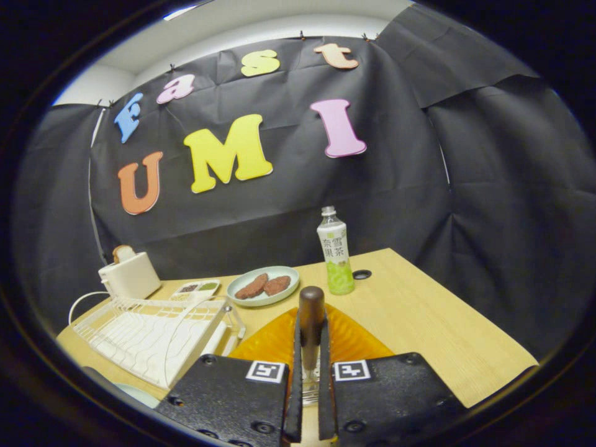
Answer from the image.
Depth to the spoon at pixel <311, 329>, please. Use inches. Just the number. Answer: 4.1
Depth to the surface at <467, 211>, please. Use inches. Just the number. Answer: 22.7
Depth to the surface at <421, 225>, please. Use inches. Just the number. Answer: 28.3
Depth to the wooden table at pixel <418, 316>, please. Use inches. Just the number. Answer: 10.3
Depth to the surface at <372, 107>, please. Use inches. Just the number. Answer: 26.3
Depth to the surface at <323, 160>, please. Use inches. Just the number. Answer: 27.8
